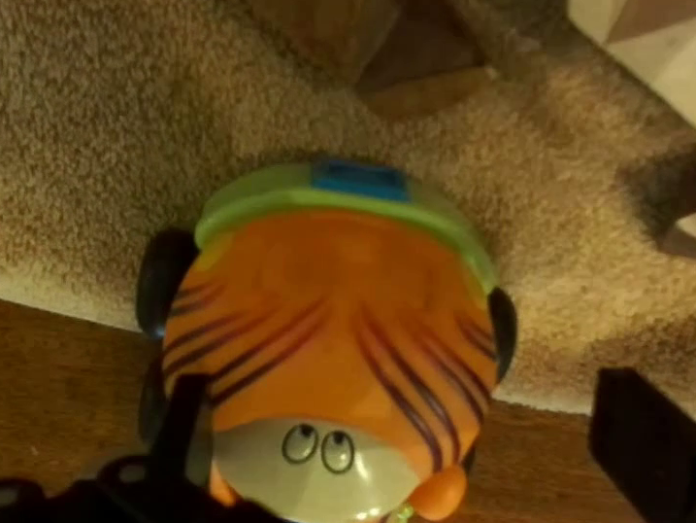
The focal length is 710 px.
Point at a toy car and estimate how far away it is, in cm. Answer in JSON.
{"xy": [325, 298], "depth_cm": 14.9}
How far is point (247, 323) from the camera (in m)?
0.152
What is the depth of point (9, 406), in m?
0.243
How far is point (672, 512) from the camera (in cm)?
13.0
